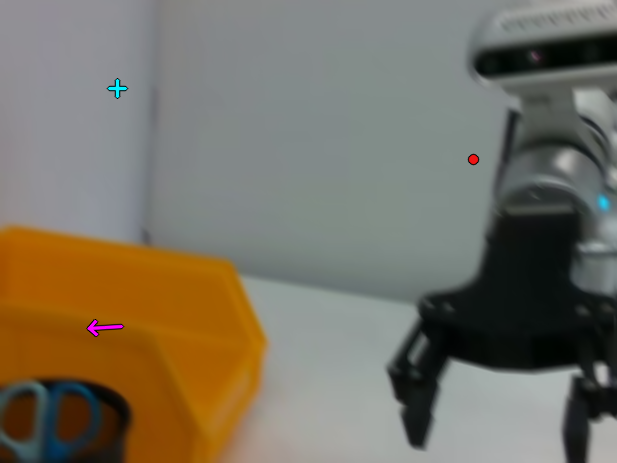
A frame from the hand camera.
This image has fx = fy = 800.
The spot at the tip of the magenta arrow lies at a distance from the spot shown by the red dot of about 523 mm.
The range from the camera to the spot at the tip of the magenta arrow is 468 mm.
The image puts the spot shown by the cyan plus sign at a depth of 827 mm.
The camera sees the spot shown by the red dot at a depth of 869 mm.
